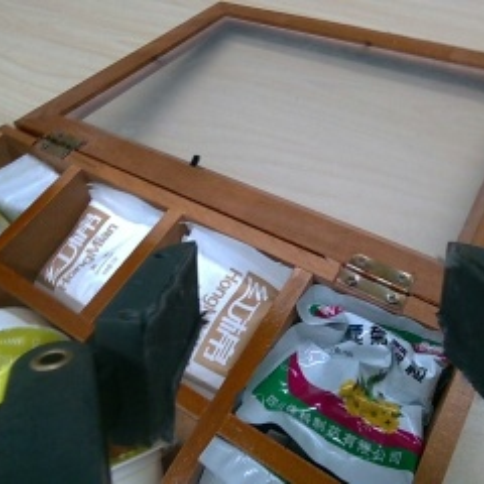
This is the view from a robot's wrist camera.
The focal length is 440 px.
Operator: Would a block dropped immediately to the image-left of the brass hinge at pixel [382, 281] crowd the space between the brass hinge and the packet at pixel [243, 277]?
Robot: yes
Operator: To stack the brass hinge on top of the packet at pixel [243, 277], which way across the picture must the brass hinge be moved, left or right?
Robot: left
